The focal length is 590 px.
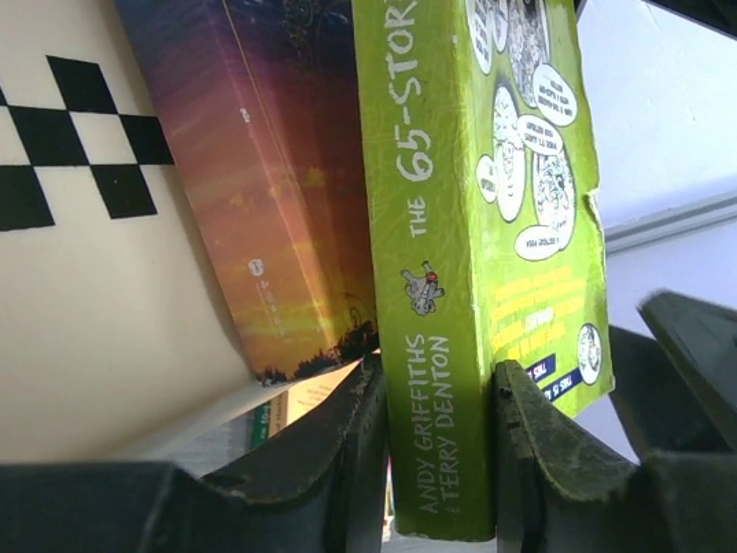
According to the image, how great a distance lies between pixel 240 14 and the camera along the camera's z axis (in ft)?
0.46

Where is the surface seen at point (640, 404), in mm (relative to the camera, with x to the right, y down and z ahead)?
(126, 59, 259)

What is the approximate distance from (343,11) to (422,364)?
0.10 m

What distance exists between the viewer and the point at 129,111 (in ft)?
0.48

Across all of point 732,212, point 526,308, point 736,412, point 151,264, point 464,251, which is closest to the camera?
point 464,251

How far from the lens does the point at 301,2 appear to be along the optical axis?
152mm

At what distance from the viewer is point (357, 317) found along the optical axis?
0.14m

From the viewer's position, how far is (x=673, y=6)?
21.8 cm

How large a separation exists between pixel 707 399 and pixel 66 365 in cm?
19.4

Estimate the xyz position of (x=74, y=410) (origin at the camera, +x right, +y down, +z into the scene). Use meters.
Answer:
(-0.053, 0.025, 0.114)

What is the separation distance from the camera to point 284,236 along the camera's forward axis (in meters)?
0.14

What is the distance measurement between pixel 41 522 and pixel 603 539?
0.04 m

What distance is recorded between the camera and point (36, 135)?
126 mm

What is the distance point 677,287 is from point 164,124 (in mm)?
701

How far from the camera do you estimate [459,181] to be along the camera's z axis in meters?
0.12

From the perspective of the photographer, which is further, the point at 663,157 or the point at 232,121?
the point at 663,157

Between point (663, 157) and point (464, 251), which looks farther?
point (663, 157)

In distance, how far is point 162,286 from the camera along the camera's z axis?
13.8cm

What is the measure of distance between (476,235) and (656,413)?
7.50 inches

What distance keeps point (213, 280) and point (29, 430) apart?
0.05 m

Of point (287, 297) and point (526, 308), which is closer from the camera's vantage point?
point (287, 297)

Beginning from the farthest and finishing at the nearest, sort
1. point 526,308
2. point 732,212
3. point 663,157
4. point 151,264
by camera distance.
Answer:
point 732,212 > point 663,157 > point 526,308 > point 151,264

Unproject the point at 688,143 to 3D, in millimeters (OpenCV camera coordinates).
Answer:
(330, -138, 579)
